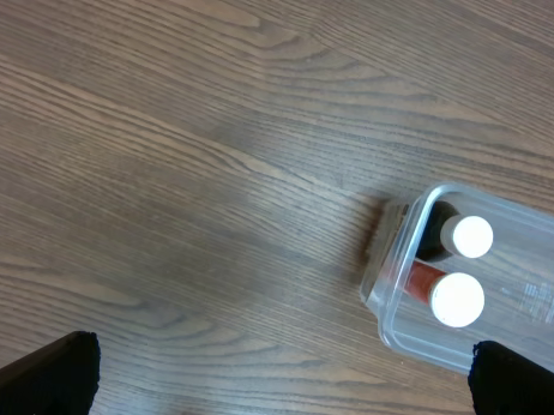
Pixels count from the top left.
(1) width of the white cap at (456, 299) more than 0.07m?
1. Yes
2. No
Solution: 2.
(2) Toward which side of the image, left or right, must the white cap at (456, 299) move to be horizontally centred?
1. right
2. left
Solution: 2.
